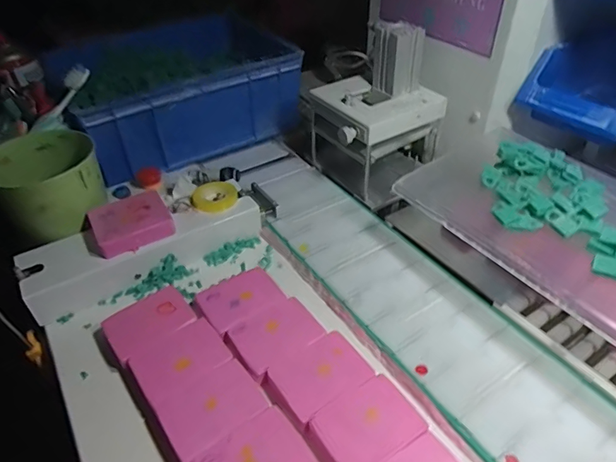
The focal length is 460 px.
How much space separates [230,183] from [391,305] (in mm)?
246

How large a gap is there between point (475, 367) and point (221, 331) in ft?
0.762

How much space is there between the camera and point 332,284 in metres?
0.491

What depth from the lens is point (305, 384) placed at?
1.285 ft

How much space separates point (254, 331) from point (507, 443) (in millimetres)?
231

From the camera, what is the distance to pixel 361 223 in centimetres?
56.4

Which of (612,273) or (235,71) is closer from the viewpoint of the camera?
(612,273)

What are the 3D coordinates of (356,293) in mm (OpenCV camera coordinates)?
(51, 65, 479)

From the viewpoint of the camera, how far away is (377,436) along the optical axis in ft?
1.162

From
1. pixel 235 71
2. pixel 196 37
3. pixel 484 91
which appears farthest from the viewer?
pixel 196 37

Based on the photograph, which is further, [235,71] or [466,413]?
[235,71]

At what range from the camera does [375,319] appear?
0.452 m

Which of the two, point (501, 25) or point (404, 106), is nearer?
point (501, 25)

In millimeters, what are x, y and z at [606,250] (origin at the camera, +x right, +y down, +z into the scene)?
(239, 16, 370)

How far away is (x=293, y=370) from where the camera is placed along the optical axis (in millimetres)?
401

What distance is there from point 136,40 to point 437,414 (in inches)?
26.78

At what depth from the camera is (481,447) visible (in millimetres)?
359

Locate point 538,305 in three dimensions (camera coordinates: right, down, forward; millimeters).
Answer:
(237, 77, 474)

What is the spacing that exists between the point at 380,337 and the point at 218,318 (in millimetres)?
156

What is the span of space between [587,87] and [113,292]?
632mm

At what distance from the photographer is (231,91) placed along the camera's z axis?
658 millimetres

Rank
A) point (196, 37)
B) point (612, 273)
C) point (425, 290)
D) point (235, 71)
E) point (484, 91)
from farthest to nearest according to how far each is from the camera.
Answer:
point (196, 37), point (235, 71), point (484, 91), point (425, 290), point (612, 273)

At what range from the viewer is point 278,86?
700 mm
